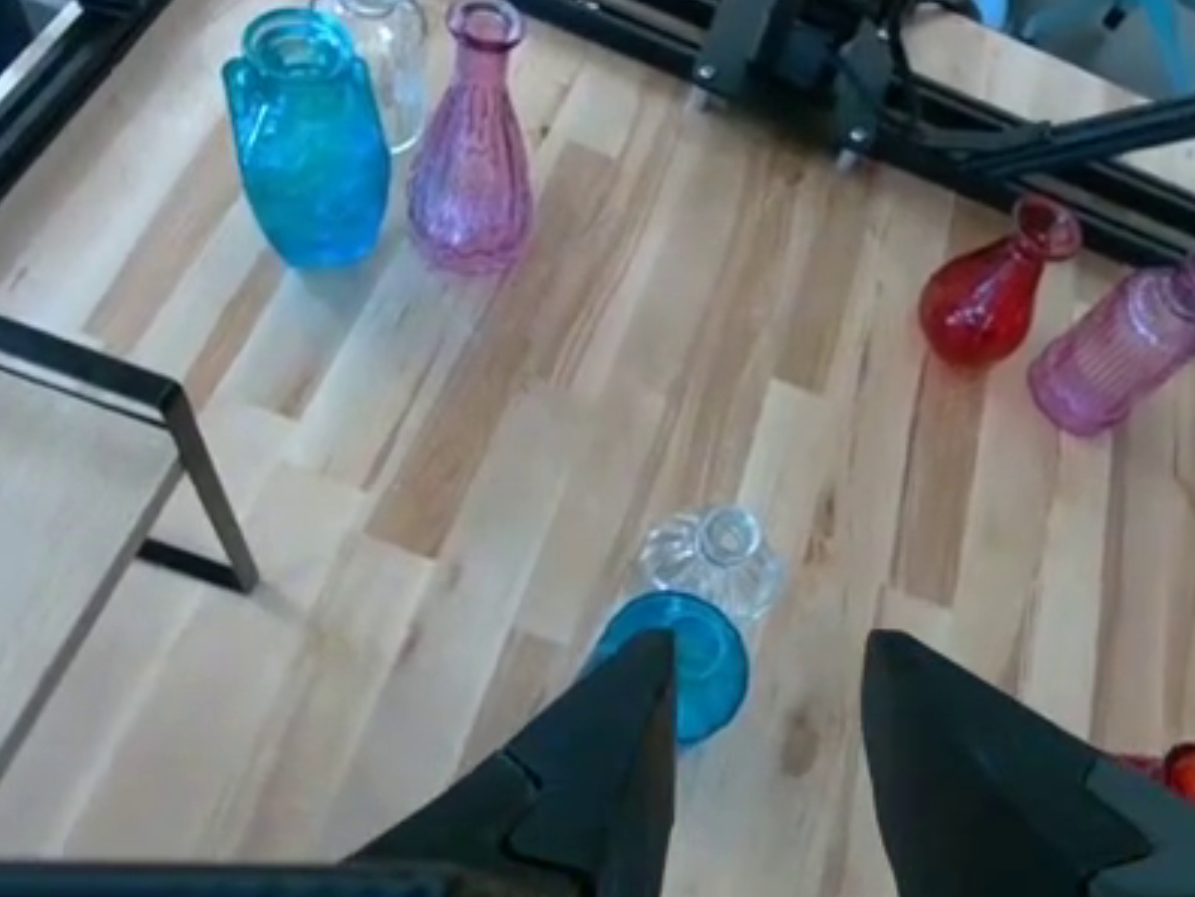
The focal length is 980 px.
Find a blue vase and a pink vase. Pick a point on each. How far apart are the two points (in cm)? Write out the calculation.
Blue vase: at (311, 148), depth ≈ 44.5 cm
Pink vase: at (1106, 362), depth ≈ 57.0 cm
Difference across the image ≈ 42.4 cm
Depth difference = 57.0 - 44.5 = 12.5 cm
Straight-line distance = √(difference across the image² + depth difference²) = √(42.4² + 12.5²) = 44.2 cm
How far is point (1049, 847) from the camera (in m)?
0.064
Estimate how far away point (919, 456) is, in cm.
57.5
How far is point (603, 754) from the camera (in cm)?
7.4
